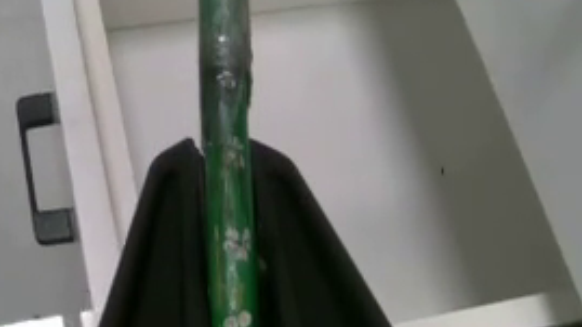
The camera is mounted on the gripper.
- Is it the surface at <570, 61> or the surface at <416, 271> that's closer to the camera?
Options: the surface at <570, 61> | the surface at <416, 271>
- the surface at <570, 61>
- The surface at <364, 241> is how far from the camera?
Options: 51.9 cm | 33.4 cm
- 51.9 cm
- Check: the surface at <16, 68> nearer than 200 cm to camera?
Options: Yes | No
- Yes
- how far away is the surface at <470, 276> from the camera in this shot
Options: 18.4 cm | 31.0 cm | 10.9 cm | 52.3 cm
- 52.3 cm
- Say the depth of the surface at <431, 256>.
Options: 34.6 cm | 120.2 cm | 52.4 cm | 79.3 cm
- 52.4 cm
